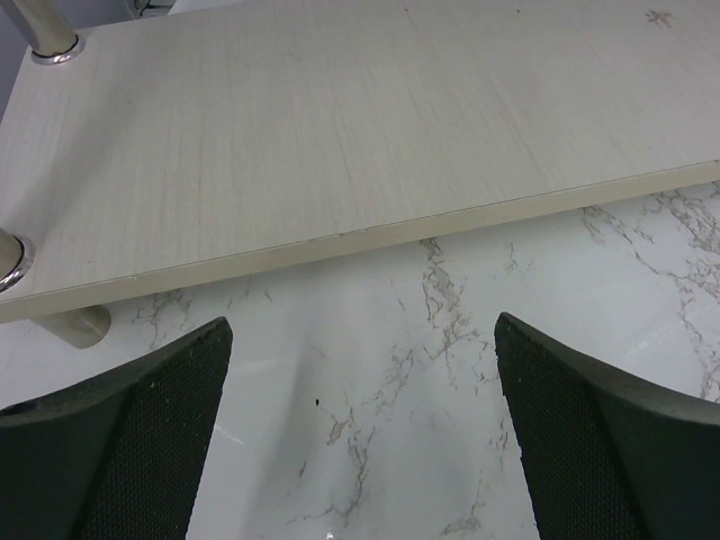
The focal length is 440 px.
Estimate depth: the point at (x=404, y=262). From where the picture was taken, the point at (x=404, y=262) is about 253 mm away.
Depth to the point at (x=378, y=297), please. Relative to the camera, the point at (x=378, y=297) sits at a depth of 242 mm.
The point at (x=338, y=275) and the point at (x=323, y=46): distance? The actual distance between the point at (x=338, y=275) and the point at (x=323, y=46) is close to 135 mm.
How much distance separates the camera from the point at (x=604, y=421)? From the look of it, the point at (x=604, y=421) is 81 mm from the camera.
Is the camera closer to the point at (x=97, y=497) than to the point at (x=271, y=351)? Yes.
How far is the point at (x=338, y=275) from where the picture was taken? Relative to the camera, the point at (x=338, y=275) sits at a depth of 251 mm.
